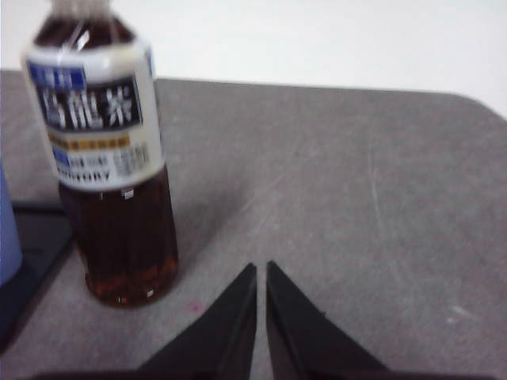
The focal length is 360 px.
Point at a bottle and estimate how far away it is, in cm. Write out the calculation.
Pixel: (104, 158)
Endpoints: (52, 163), (160, 137)
Size in pixels = √((160 - 52)² + (163 - 137)²) = 111 px
Physical size ≈ 5.8 cm
Distance = focal length · physical size / size in pixels = 360 · 5.8 / 111 = 18.8 cm
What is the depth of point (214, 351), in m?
0.072
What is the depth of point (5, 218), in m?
0.239
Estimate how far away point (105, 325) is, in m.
0.235
